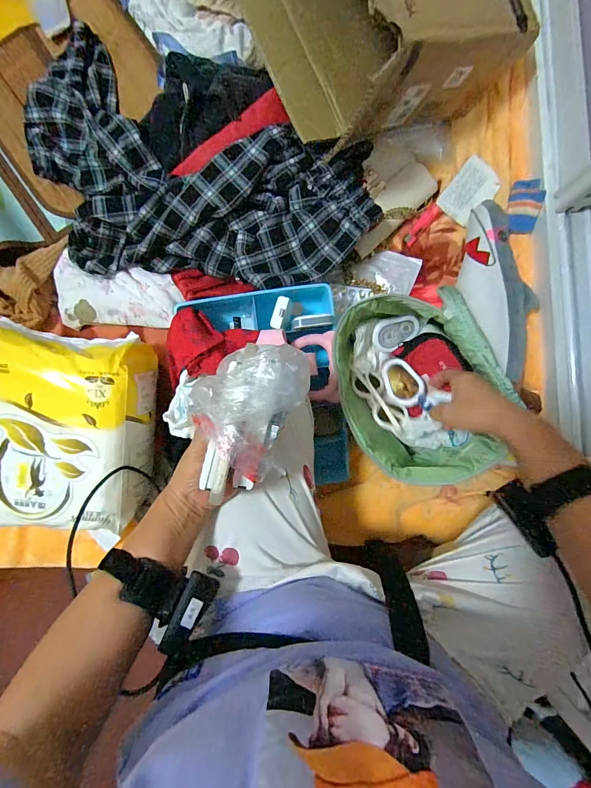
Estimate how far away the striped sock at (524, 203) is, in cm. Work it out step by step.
Endpoints: (530, 179), (520, 235)
Actual size ≈ 9.6 cm
Apparent size = sqrt((530 - 520)^2 + (235 - 179)^2) = 57 px
Focal length ≈ 360 px
Depth = focal length * actual size / apparent size = 360 * 9.6 / 57 = 60.6 cm
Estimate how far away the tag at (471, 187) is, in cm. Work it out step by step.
Endpoints: (490, 166), (449, 217)
Actual size ≈ 11.5 cm
Apparent size = sqrt((490 - 449)^2 + (217 - 166)^2) = 65 px
Depth = focal length * actual size / apparent size = 360 * 11.5 / 65 = 63.7 cm
